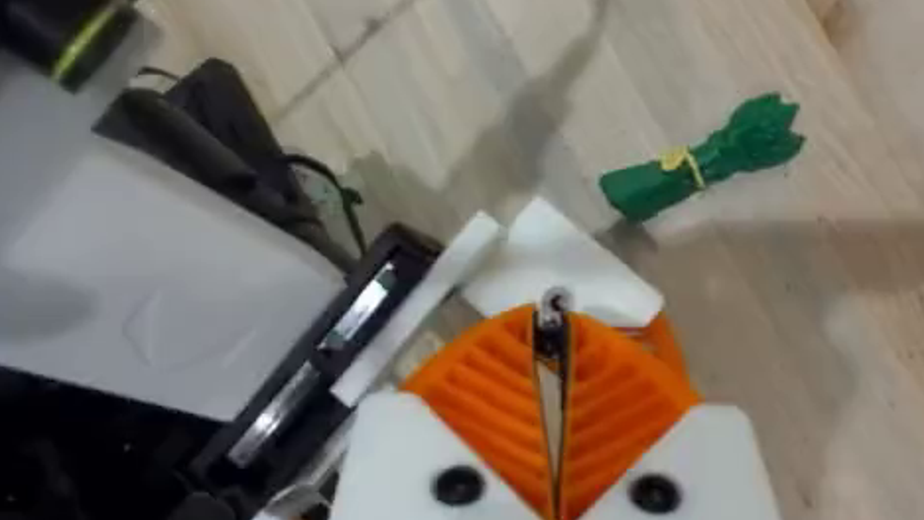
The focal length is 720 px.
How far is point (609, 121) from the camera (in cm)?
38.2
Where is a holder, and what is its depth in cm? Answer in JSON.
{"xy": [562, 262], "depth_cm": 22.0}
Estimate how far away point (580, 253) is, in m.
0.22
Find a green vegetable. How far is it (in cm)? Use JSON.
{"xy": [710, 156], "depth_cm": 35.0}
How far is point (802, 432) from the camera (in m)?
0.37
